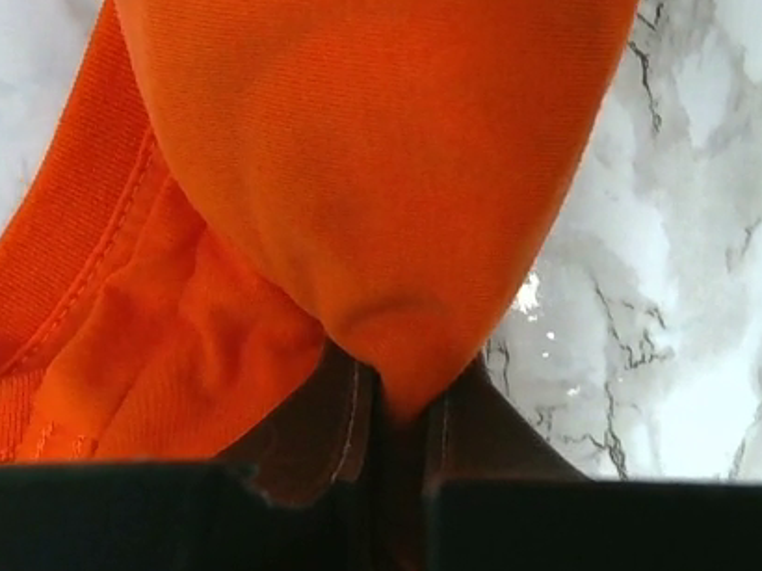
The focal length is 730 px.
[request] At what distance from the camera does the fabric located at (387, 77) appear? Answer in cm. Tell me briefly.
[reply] Roughly 9.3 cm.
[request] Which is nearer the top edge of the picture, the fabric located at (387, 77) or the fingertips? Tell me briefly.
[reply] The fabric located at (387, 77) is closer to the top edge than the fingertips.
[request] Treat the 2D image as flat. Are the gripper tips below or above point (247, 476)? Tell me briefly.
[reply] In the 2D image, the gripper tips are above point (247, 476).
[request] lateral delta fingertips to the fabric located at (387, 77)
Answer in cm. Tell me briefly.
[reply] Roughly 0.1 cm left for the fabric located at (387, 77).
